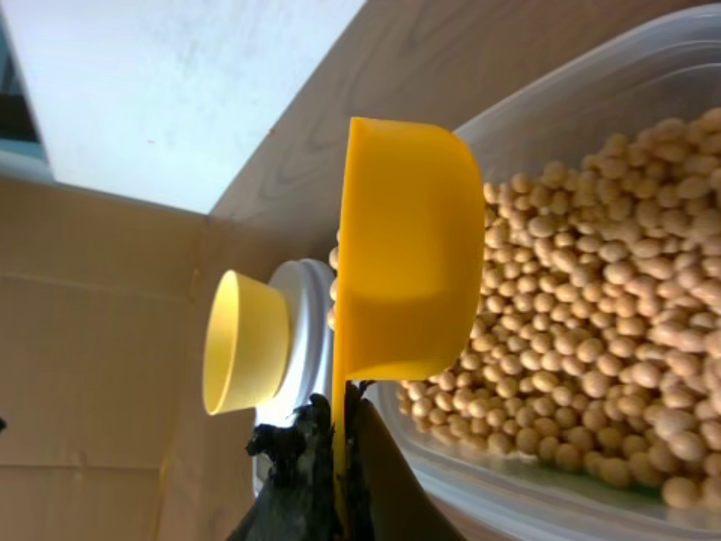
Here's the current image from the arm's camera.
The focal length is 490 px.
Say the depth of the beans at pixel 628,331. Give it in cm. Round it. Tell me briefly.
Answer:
Estimated at 14 centimetres.
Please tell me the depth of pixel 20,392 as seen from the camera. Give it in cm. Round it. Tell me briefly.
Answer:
I'd say 96 centimetres.
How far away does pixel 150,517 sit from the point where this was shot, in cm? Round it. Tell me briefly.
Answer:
105 centimetres.
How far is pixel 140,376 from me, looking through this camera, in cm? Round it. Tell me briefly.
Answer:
The depth is 107 centimetres.
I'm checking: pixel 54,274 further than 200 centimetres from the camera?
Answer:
no
